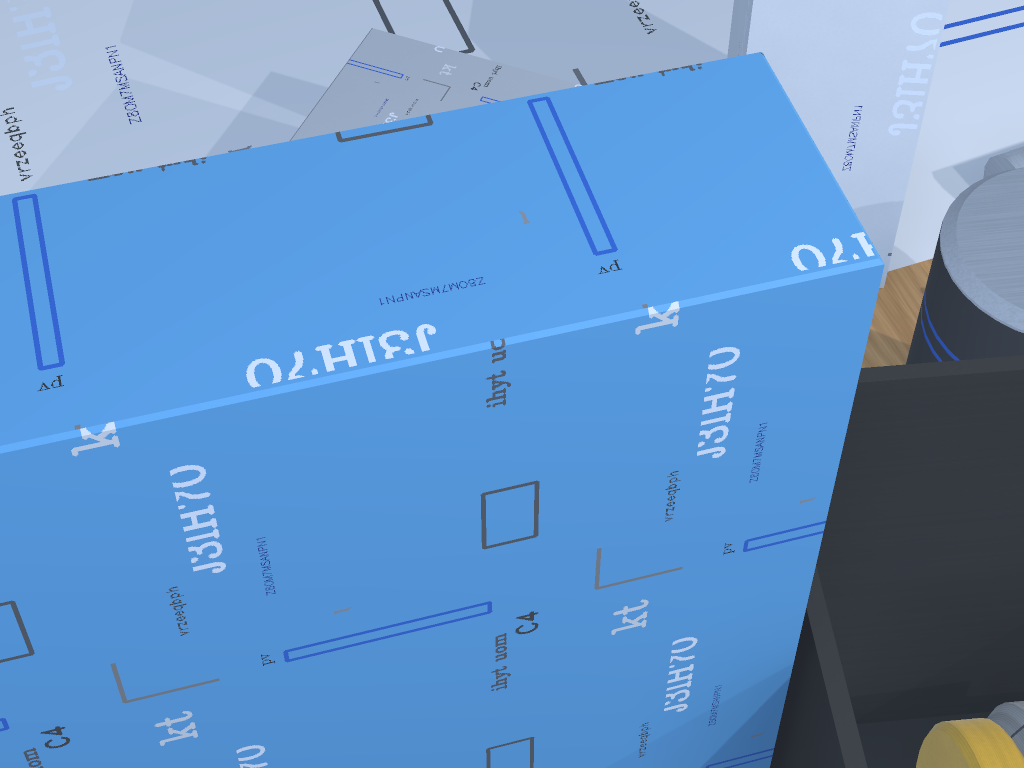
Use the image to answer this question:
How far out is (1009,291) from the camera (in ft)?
1.74

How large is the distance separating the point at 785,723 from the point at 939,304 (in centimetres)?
18.1

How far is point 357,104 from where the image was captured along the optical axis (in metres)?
0.64

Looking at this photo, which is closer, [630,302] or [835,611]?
[630,302]

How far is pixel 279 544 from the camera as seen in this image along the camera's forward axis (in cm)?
30.1

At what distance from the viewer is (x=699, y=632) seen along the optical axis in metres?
0.36

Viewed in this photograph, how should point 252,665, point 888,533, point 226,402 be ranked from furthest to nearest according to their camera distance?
1. point 888,533
2. point 252,665
3. point 226,402

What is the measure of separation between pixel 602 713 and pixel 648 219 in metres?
0.12

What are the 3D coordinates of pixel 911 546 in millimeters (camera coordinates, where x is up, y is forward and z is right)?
(-44, 486, 107)

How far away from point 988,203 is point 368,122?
0.699 ft

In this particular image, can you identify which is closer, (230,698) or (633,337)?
(633,337)

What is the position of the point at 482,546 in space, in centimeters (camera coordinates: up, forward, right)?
(-2.9, 31.8, -0.5)

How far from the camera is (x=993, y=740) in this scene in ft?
1.54

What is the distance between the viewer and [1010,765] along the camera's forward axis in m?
0.46

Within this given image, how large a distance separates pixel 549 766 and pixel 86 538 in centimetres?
13.9

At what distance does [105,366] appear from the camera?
0.903ft

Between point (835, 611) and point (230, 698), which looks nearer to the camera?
point (230, 698)

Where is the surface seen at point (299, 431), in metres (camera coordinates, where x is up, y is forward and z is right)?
(-0.007, 0.281, -0.033)

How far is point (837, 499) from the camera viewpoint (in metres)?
0.47

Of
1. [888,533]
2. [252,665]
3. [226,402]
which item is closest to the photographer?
[226,402]

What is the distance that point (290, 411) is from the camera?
0.28 meters

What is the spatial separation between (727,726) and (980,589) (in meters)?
0.14

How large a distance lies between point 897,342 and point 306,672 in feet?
1.25
